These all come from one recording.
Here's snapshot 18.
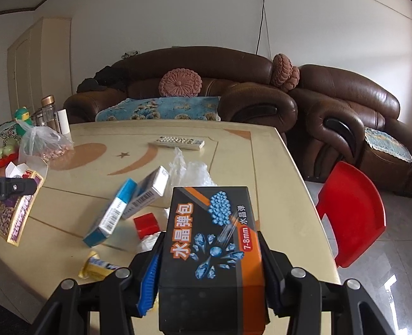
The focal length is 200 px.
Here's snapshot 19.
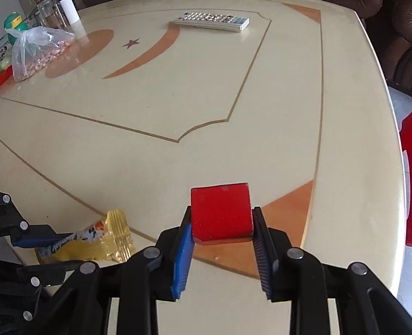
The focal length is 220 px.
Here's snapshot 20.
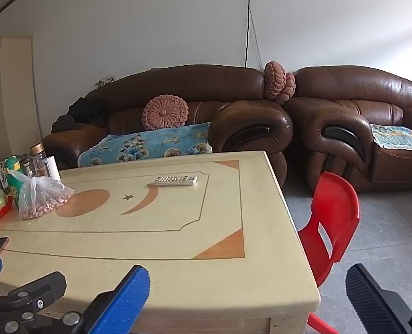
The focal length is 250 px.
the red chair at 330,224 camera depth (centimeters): 63.2
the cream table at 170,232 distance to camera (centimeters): 54.4
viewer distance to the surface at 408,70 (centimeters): 177.4
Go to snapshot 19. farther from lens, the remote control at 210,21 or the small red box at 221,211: remote control
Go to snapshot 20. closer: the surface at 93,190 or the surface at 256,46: surface at 93,190
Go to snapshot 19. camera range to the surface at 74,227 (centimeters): 19.3
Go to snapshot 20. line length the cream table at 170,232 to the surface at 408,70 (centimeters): 273.6
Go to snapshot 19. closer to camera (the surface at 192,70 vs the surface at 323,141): surface at 323,141
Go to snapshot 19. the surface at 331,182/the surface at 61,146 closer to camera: surface at 331,182
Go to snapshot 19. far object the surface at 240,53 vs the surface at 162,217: surface at 240,53
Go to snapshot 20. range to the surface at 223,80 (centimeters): 193.1
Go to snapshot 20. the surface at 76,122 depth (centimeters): 183.7
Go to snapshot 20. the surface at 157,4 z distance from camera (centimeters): 198.9
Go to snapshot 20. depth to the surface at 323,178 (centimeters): 73.5
